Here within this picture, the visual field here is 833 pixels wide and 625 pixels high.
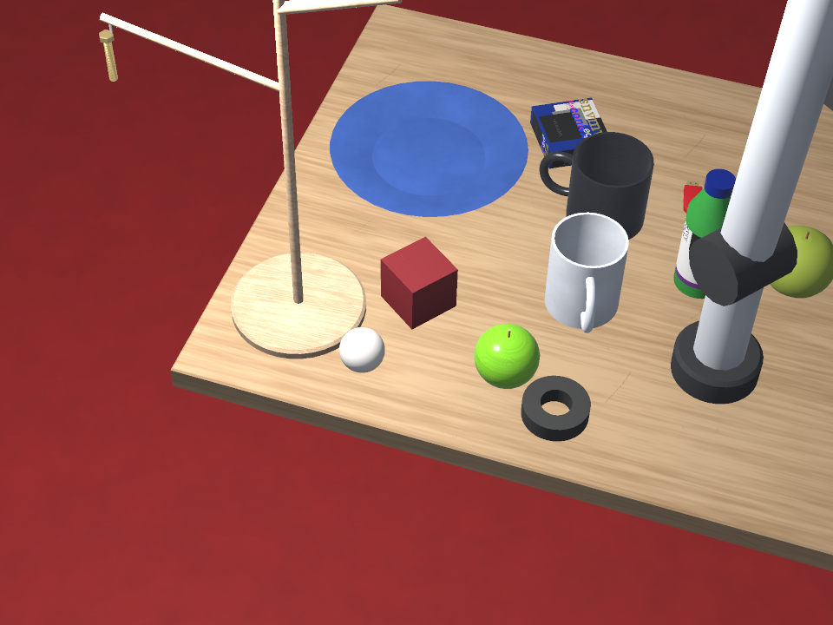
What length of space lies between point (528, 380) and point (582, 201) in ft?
0.77

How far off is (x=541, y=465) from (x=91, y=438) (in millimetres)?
1142

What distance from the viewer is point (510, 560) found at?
2325mm

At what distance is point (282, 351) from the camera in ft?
5.21

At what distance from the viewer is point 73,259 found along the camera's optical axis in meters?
2.71

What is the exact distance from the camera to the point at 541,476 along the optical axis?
151.4cm

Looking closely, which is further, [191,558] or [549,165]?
[191,558]

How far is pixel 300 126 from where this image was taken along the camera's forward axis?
294.8 cm

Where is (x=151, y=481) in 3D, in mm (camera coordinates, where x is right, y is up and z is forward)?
(-411, -262, 2409)

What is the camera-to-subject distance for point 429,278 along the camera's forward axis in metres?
1.59

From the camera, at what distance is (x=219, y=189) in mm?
2833

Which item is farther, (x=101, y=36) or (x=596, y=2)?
(x=596, y=2)

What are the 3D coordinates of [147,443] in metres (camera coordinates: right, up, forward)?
(-0.424, -0.206, 2.457)

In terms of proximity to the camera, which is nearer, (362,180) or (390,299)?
(390,299)

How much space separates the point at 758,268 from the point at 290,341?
47.9cm

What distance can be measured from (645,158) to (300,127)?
4.427 ft

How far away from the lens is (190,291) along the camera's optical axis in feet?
8.76

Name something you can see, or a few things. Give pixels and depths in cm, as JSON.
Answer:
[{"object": "mug", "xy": [606, 167], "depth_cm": 173.9}, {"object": "box", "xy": [565, 126], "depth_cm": 179.5}]
